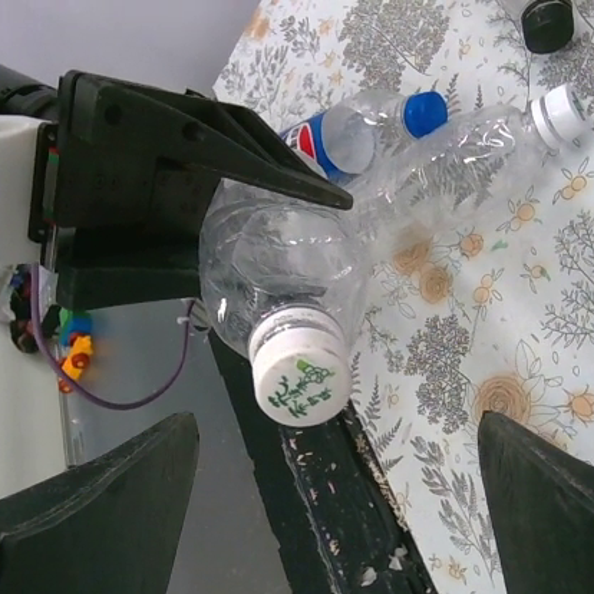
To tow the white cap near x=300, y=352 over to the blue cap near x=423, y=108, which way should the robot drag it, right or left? right
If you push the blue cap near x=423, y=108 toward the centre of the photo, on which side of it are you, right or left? right
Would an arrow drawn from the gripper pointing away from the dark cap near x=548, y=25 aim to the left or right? left
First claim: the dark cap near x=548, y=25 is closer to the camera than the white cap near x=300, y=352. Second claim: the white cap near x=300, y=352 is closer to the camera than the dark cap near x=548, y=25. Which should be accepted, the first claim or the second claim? the second claim
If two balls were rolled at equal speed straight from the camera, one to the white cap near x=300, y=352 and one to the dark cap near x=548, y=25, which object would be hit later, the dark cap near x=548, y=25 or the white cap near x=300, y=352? the dark cap
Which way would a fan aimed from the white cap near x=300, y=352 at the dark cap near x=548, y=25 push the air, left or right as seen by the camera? right
